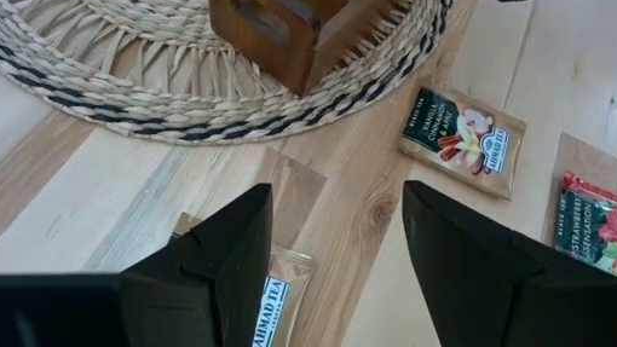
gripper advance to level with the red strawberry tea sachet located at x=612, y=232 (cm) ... 10.8
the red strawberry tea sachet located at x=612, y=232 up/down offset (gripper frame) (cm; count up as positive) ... -8.4
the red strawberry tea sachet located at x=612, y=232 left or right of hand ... right
